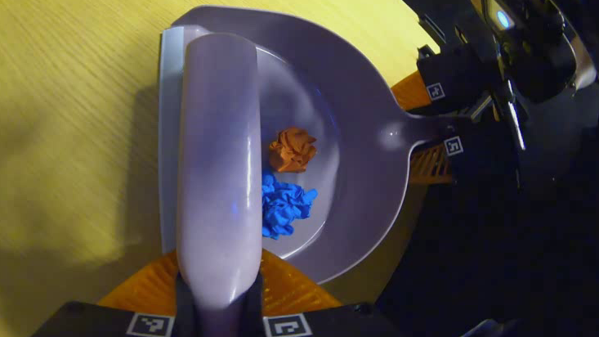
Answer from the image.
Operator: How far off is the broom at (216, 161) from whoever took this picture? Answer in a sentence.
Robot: From where the picture was taken, the broom at (216, 161) is about 0.107 meters away.
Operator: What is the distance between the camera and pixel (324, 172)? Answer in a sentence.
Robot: The estimated depth of pixel (324, 172) from the camera is 0.216 meters.
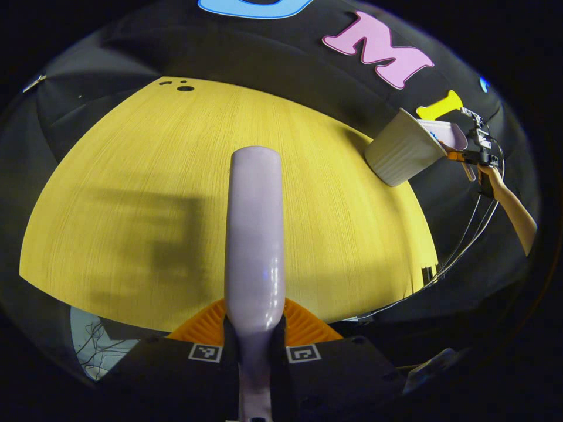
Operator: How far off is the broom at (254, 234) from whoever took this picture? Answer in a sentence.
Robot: From where the picture was taken, the broom at (254, 234) is about 0.111 meters away.
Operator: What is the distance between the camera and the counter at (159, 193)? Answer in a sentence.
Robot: The estimated depth of the counter at (159, 193) from the camera is 0.232 meters.
